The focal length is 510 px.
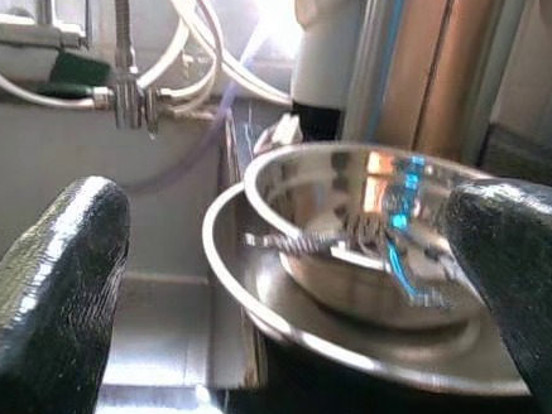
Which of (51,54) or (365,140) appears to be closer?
(365,140)

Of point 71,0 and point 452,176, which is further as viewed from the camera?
point 71,0

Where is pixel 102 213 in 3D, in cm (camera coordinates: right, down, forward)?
(-3.0, 0.1, 8.6)

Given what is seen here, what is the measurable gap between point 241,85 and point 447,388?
16.66 inches

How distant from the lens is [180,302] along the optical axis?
0.607 m

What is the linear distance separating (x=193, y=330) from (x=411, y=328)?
0.396 m

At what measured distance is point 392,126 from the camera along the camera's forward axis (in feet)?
1.286

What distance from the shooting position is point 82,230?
0.250 ft

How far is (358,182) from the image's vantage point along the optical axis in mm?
280

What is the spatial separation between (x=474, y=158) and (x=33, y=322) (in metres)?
0.393

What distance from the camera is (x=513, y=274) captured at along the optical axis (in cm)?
8.6

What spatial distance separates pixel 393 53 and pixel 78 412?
0.357 m

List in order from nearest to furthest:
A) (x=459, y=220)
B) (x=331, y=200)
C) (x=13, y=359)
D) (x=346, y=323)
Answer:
(x=13, y=359)
(x=459, y=220)
(x=346, y=323)
(x=331, y=200)

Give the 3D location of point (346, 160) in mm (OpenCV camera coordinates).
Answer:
(39, -26, 284)

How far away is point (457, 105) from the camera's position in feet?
1.243

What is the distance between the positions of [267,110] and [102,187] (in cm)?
47.7

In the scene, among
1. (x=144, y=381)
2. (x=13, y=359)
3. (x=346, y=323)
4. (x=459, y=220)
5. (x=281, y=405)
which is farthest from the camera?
(x=144, y=381)

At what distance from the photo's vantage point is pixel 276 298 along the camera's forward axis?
22.4 cm

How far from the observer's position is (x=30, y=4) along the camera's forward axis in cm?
55.7

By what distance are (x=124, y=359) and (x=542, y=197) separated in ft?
1.671

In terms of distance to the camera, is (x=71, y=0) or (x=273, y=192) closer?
(x=273, y=192)

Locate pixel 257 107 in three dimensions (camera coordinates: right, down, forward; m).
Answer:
(-0.022, -0.112, 0.567)

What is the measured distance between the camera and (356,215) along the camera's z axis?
0.270m
